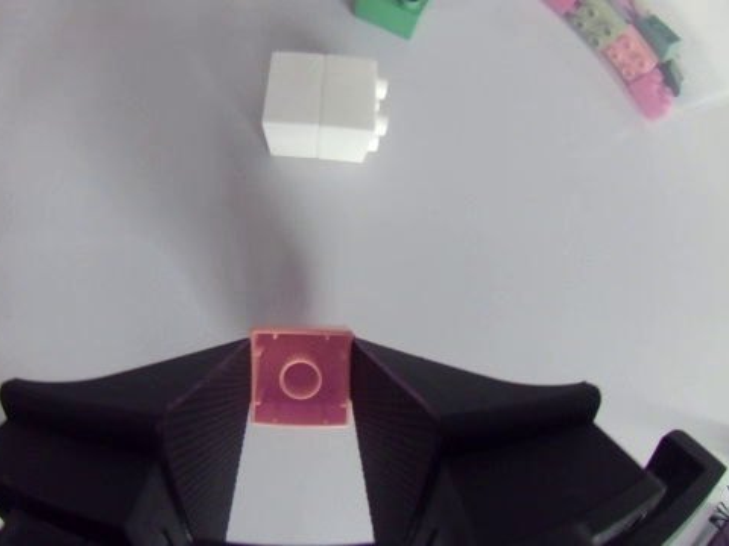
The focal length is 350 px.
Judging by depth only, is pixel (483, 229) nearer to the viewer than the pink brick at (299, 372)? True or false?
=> False
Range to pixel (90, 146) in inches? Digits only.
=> 4.7
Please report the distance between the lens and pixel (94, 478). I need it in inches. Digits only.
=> 1.2
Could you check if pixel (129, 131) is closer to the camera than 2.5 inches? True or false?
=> False
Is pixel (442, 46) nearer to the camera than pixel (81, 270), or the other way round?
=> pixel (81, 270)
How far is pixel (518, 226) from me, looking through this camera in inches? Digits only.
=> 5.9
